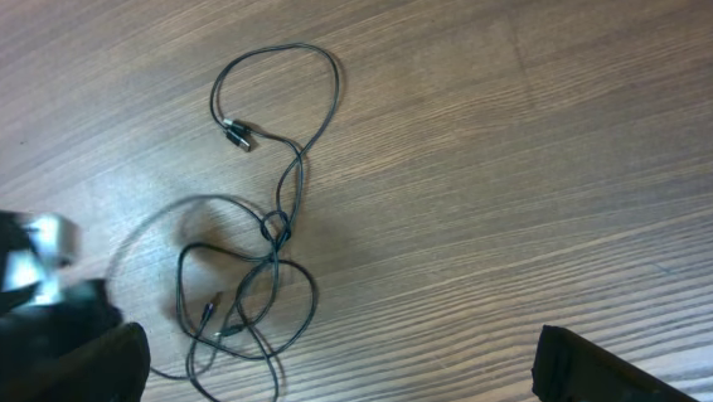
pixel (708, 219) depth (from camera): 346 millimetres
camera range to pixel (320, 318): 404 millimetres
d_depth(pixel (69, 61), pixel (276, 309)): 64 millimetres
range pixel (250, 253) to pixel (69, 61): 328 millimetres
